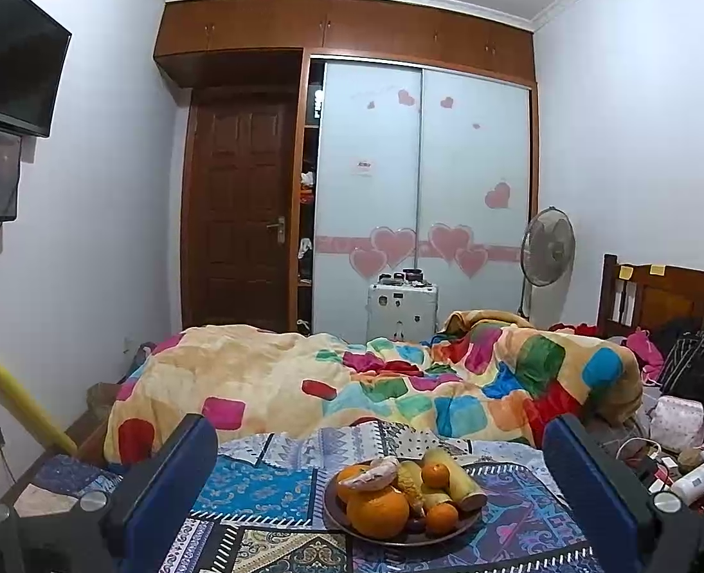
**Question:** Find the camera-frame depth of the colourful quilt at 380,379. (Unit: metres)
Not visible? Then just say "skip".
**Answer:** About 1.02 m from the camera.

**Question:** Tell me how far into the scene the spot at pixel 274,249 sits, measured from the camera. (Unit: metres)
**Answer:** 2.88 m or so.

